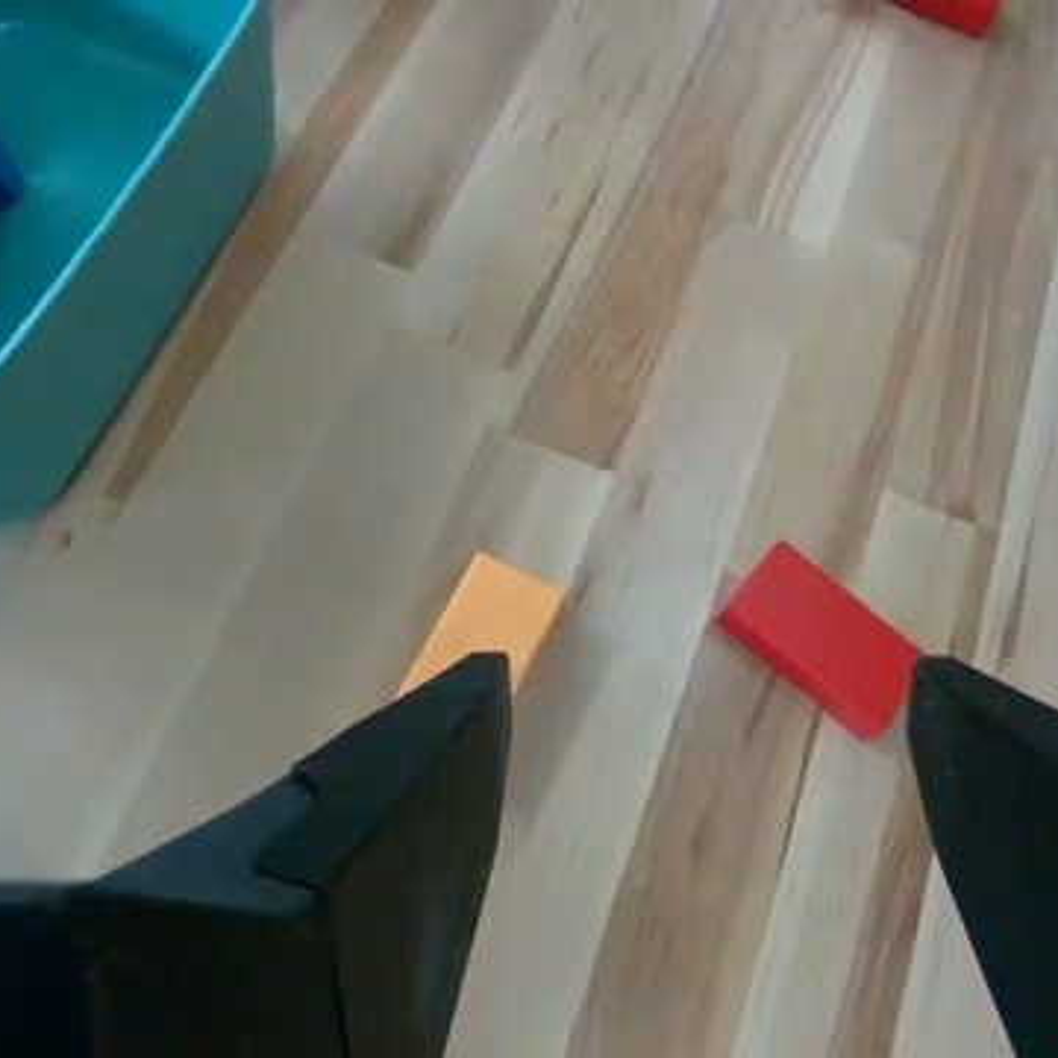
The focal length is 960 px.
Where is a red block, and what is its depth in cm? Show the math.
Pixel: (794, 615)
Edges: (793, 681), (857, 601)
Size in pixels = sqrt((857 - 793)^2 + (681 - 601)^2) = 102 px
Real size: about 3.2 cm
Depth = focal length * real size / size in pixels = 960 * 3.2 / 102 = 30.1 cm
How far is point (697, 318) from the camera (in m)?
0.337
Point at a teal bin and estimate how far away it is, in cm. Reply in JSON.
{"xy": [121, 86], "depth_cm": 32.7}
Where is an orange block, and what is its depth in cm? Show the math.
Pixel: (501, 612)
Edges: (437, 618), (528, 666)
Size in pixels = sqrt((528 - 437)^2 + (666 - 618)^2) = 103 px
Real size: about 2.9 cm
Depth = focal length * real size / size in pixels = 960 * 2.9 / 103 = 27.0 cm
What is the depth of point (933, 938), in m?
0.275
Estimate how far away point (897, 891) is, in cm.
27.8
